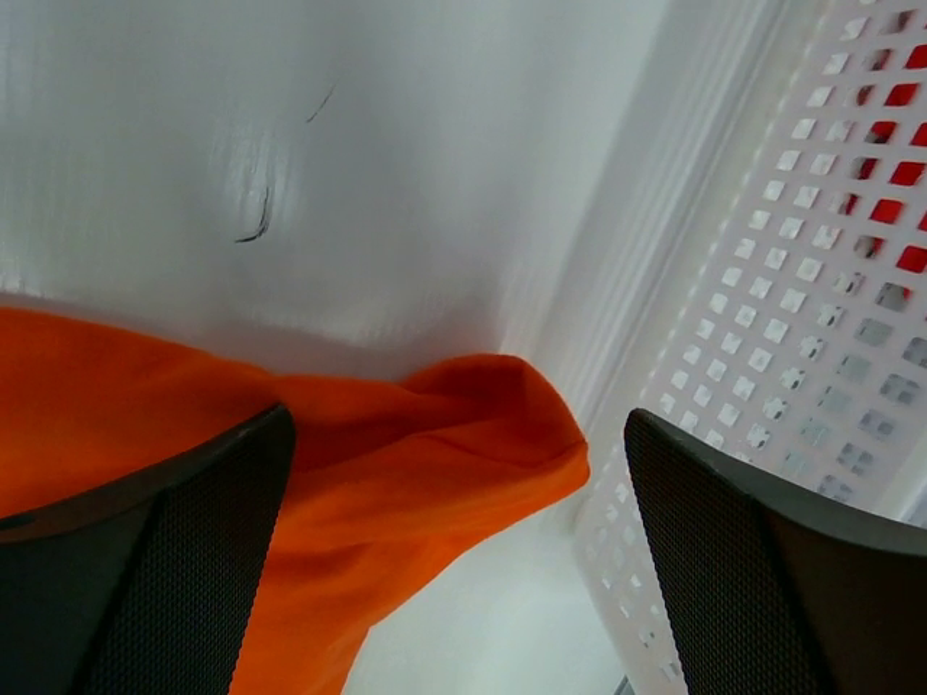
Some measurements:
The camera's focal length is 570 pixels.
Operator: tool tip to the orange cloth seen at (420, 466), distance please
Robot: 0.8 in
